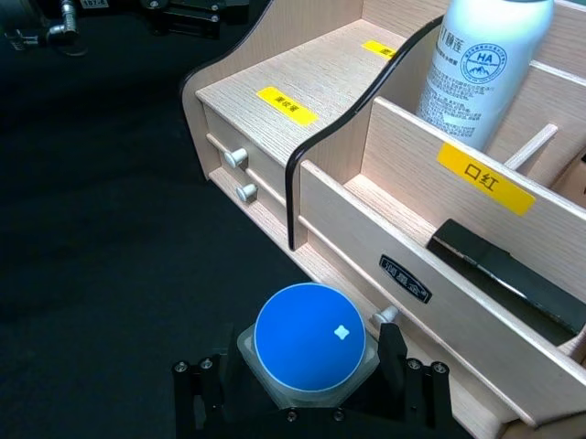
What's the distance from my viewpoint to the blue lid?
Around 17.2 cm
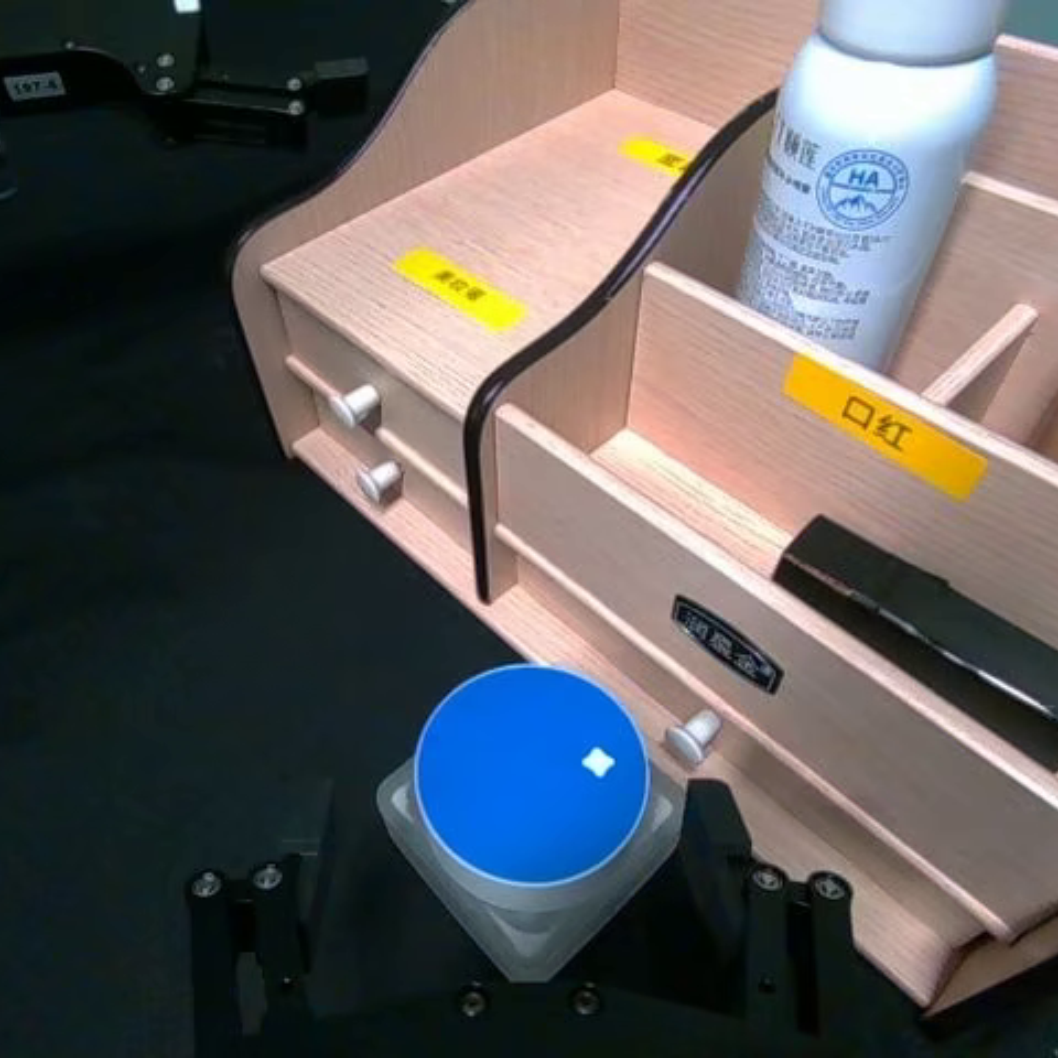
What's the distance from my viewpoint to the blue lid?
Around 19.9 cm
